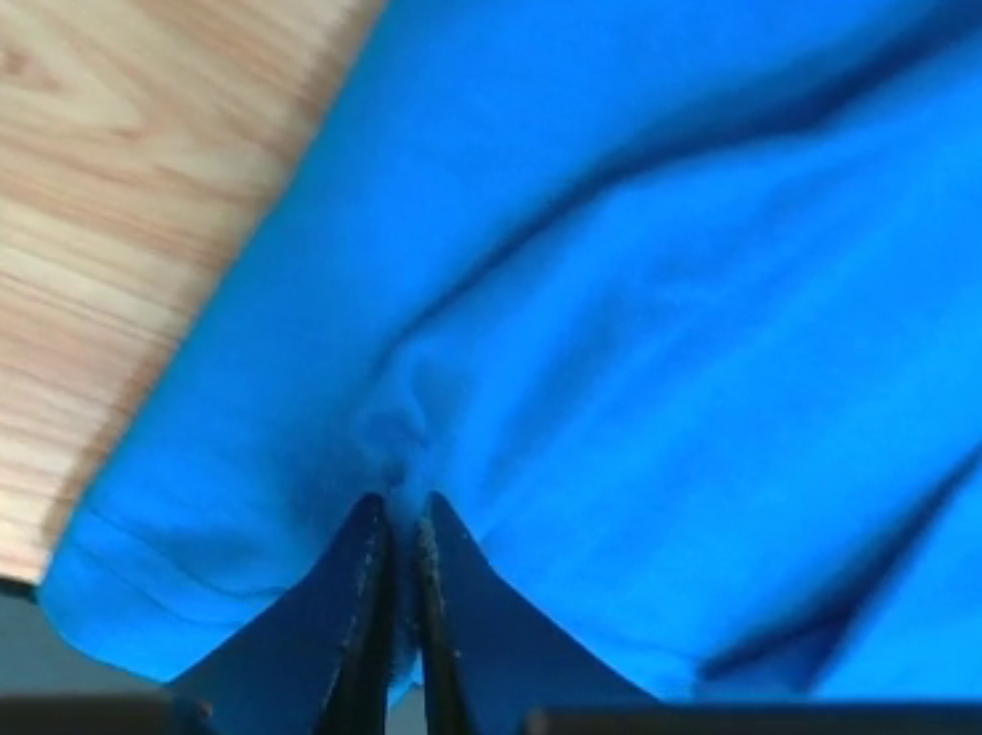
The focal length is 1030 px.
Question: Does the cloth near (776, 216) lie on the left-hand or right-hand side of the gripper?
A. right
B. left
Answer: A. right

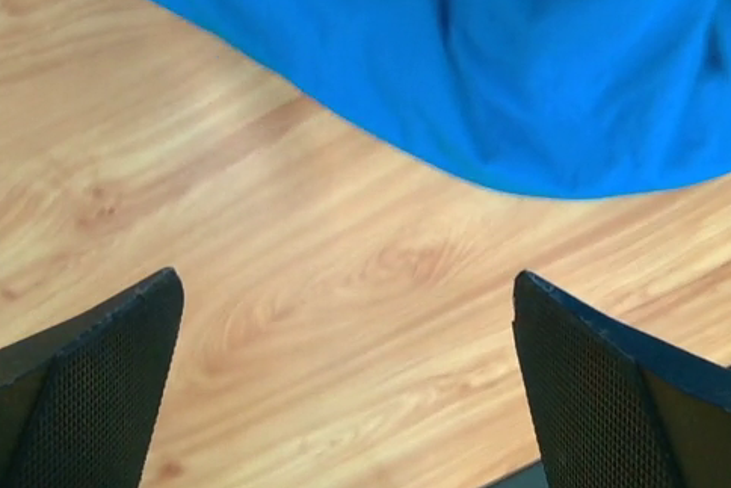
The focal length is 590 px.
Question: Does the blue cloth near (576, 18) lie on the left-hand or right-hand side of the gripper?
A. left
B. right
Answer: B. right

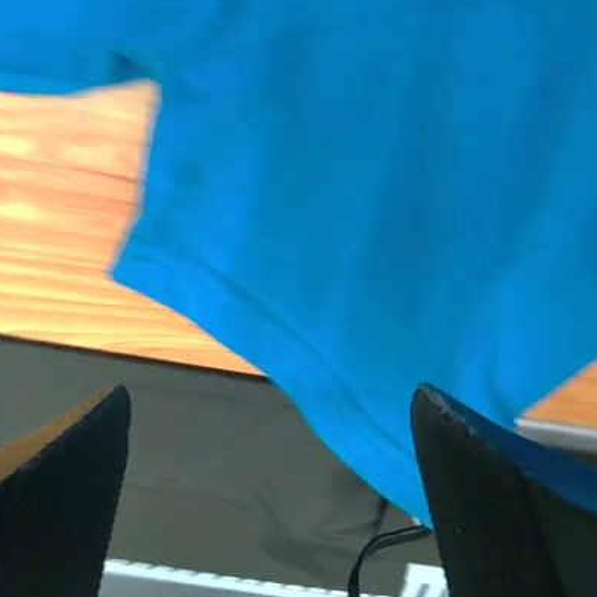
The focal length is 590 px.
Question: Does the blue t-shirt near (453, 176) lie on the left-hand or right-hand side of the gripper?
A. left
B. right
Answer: B. right

